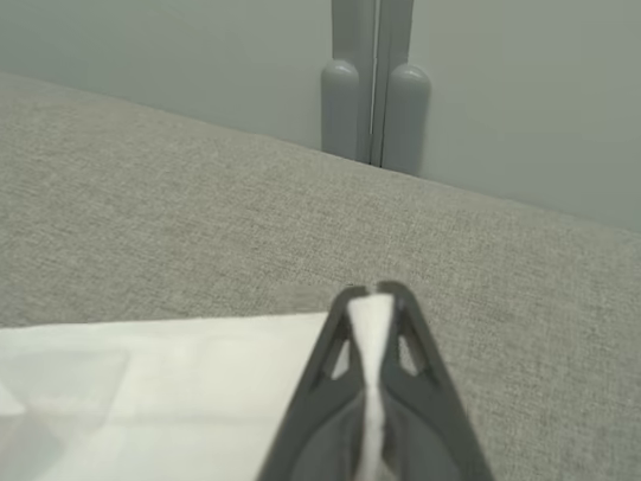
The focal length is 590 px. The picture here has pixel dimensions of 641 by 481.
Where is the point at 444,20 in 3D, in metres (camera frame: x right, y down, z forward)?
(0.105, -0.185, 0.491)

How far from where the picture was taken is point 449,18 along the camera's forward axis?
488 mm

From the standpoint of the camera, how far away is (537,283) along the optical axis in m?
0.229

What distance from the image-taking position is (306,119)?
1.981 ft

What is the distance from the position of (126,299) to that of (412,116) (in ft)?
1.356

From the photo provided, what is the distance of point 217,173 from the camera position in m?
0.270

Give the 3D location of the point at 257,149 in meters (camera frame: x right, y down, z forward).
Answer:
(-0.030, -0.044, 0.288)

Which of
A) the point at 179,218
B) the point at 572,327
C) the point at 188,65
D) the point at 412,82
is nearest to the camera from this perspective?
the point at 572,327

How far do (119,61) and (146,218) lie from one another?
0.450 meters

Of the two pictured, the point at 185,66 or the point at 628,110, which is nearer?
the point at 628,110

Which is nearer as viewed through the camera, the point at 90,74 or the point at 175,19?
the point at 175,19

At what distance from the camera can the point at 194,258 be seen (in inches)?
8.95

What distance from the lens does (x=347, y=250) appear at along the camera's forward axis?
0.775ft

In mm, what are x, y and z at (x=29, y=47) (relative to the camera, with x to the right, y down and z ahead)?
(-320, -212, 661)

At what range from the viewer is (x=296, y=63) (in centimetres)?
56.0

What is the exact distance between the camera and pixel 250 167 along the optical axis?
27.7 cm

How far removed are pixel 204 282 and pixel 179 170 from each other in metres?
0.075

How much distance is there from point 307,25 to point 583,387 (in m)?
0.429

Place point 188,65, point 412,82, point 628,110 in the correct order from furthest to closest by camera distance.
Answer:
point 188,65
point 412,82
point 628,110

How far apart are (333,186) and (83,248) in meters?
0.109

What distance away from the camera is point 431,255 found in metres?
0.237

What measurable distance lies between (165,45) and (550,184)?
40.5 centimetres
